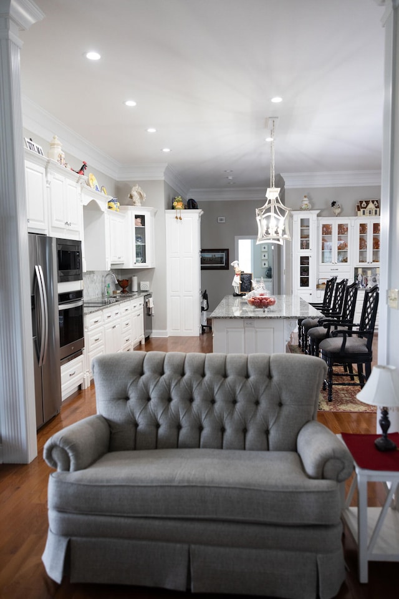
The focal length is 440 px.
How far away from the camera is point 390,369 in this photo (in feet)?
6.45

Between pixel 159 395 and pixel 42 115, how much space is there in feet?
12.6

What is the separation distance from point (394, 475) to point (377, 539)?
0.44 meters

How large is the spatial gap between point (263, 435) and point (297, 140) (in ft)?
16.2

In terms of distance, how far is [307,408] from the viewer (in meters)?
2.25

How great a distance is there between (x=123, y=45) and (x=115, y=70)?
1.48 ft

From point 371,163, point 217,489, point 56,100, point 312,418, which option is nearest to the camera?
point 217,489

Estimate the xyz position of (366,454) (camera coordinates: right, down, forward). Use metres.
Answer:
(0.76, 0.70, 2.00)

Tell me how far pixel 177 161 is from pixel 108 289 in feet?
7.89

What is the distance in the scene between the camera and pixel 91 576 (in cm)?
187

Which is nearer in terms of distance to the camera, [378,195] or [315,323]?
[315,323]

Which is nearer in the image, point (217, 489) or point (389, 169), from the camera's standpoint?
point (217, 489)

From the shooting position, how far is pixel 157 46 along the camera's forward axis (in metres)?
3.40

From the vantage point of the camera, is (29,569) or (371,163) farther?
(371,163)

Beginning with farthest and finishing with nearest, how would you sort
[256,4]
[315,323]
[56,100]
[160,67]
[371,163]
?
[371,163], [315,323], [56,100], [160,67], [256,4]

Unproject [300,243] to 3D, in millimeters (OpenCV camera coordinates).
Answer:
(1926, -1061, 8367)

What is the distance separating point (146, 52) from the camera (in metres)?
3.49

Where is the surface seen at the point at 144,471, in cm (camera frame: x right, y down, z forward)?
(-24, 75, 192)

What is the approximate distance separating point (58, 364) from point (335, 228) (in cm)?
610

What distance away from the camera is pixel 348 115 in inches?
203

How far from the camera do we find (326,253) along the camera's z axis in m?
8.41

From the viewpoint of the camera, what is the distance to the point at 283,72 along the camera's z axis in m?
3.88

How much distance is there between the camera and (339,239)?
8375mm
